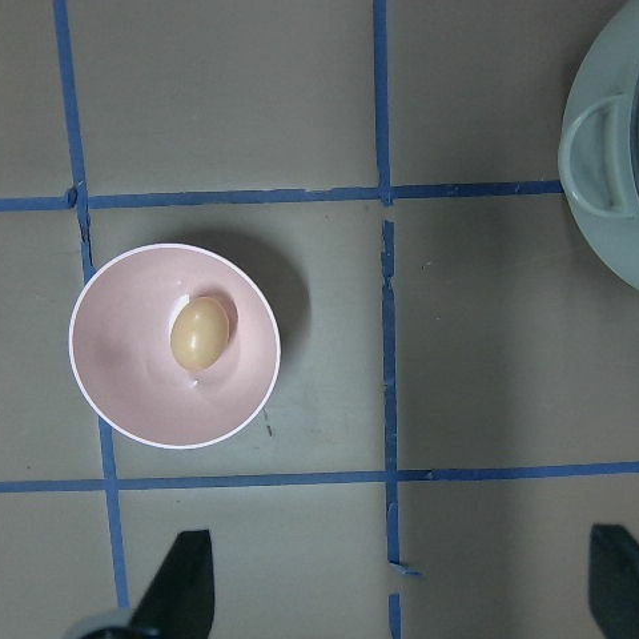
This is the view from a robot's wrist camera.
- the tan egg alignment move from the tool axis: left by 4.7 inches, up by 0.9 inches
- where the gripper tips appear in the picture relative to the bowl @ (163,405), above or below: below
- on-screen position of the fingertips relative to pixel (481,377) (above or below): below
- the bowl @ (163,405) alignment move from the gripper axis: left by 6.0 inches, down by 1.5 inches
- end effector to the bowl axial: 11.8 inches
